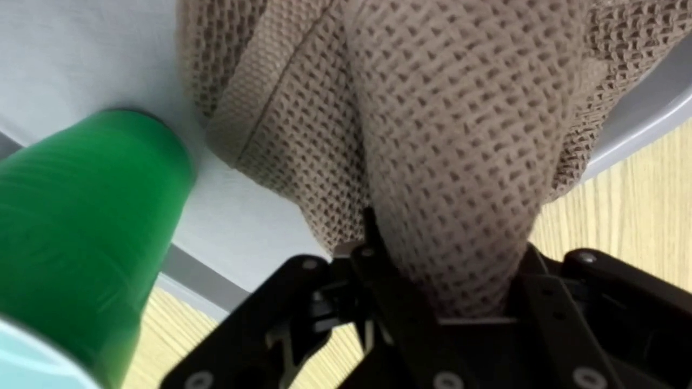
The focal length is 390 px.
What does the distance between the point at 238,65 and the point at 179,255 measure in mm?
134

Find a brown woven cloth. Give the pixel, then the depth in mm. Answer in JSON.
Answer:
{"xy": [465, 119], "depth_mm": 103}

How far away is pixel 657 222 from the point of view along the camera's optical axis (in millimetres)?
220

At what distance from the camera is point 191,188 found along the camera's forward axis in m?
0.204

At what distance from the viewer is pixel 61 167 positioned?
13.0 cm

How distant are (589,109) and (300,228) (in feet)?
0.492

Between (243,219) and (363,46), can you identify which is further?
(243,219)

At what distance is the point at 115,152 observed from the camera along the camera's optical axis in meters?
0.150

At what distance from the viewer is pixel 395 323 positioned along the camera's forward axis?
8.7 cm

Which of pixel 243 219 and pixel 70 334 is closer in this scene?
pixel 70 334

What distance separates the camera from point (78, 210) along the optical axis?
120 millimetres

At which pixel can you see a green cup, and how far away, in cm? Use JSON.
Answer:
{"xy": [81, 215], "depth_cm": 11.9}

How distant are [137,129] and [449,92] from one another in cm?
13.6

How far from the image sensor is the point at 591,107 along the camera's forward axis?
6.29 inches

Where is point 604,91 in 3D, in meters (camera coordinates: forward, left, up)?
(0.154, -0.099, 0.039)

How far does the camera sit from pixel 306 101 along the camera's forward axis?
0.145 m

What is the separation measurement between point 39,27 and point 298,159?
0.122m

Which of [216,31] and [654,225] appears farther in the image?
[654,225]

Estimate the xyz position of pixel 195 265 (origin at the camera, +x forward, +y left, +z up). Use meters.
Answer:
(0.236, 0.092, -0.045)
